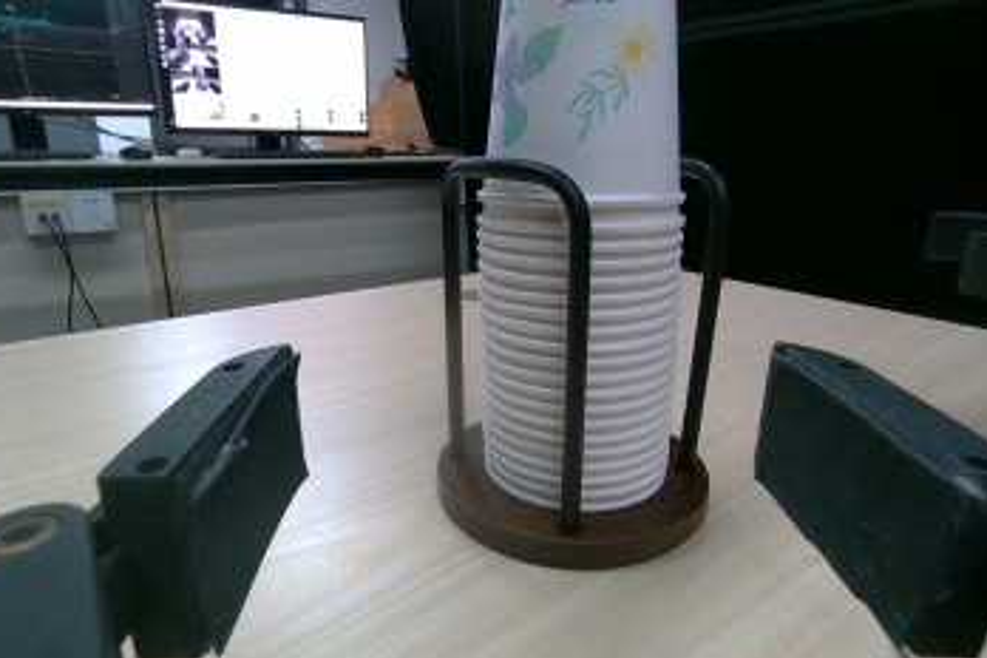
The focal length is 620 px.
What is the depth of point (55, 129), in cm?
163.2
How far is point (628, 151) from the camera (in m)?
0.186
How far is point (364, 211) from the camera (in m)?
1.745
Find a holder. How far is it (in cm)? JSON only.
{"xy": [619, 537], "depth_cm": 20.3}
